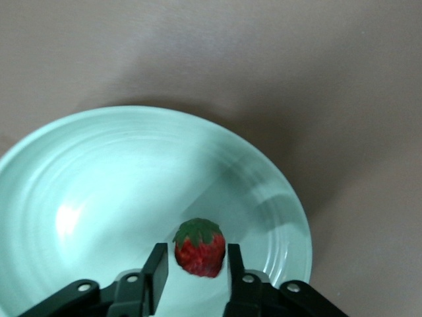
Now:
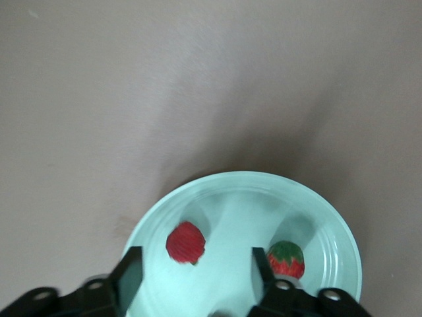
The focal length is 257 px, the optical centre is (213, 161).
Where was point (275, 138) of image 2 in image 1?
[251, 85]
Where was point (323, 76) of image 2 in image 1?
[343, 14]
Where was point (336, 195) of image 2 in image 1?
[306, 185]
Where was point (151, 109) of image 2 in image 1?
out of view
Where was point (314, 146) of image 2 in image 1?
[298, 113]
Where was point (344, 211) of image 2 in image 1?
[309, 207]
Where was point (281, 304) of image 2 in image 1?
on the gripper
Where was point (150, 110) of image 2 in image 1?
out of view
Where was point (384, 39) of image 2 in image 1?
out of view
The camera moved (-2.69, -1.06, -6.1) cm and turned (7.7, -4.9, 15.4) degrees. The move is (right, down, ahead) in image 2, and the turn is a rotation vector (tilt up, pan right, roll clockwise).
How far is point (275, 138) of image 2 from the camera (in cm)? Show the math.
Match in image 1: (251, 85)
Lens distortion: small
With the camera's turn undone = (251, 85) rotated by (-7.7, 4.9, -15.4) degrees = (255, 110)
Parallax in y = 110 - 138 = -28 px
Pixels from centre = 110 - 161 = -51 px
Depth = (focal length × move down - pixels from centre × move ahead) / parallax = (257 × (-1.06) - (-51) × (-6.1)) / (-28) = (-272.42 - 311.1) / (-28) = -583.52 / (-28) = 20.8 cm
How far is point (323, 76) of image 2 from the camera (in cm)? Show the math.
Match in image 1: (343, 14)
Lens distortion: small
With the camera's turn undone = (343, 14) rotated by (-7.7, 4.9, -15.4) degrees = (322, 22)
Parallax in y = 22 - 76 = -54 px
Pixels from centre = 22 - 161 = -139 px
Depth = (focal length × move down - pixels from centre × move ahead) / parallax = (257 × (-1.06) - (-139) × (-6.1)) / (-54) = (-272.42 - 847.9) / (-54) = -1120.32 / (-54) = 20.7 cm
